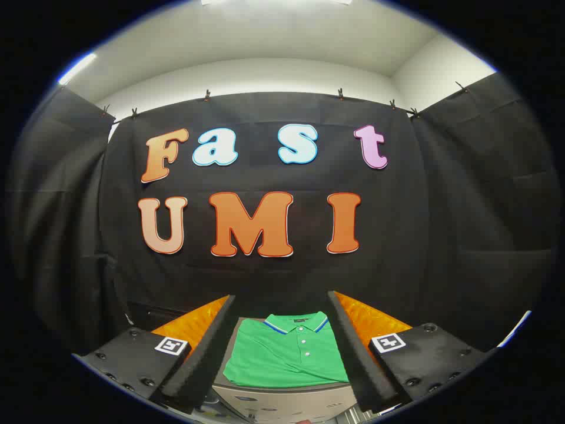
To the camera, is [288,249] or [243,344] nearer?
[243,344]

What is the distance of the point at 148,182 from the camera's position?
84.4 centimetres

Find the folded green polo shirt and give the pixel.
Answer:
(287, 359)

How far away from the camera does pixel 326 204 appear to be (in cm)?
85.0

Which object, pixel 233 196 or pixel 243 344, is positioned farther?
pixel 233 196

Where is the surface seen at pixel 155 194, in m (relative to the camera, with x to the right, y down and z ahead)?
(-0.675, -0.109, 0.840)

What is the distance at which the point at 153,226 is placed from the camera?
0.828m

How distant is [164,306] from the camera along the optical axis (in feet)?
2.598

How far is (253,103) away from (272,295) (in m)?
1.164

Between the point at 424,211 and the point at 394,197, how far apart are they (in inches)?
9.79

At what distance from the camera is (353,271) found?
830 mm

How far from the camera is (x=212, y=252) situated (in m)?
0.818

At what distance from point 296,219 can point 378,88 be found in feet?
4.829

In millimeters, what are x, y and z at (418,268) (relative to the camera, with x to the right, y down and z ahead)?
(784, 369, 836)

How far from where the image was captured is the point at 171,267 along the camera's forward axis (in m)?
0.815

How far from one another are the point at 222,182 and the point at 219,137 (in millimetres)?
291

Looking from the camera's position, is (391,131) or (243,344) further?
(391,131)

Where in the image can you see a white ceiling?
(266,42)

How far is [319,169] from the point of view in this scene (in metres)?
0.863
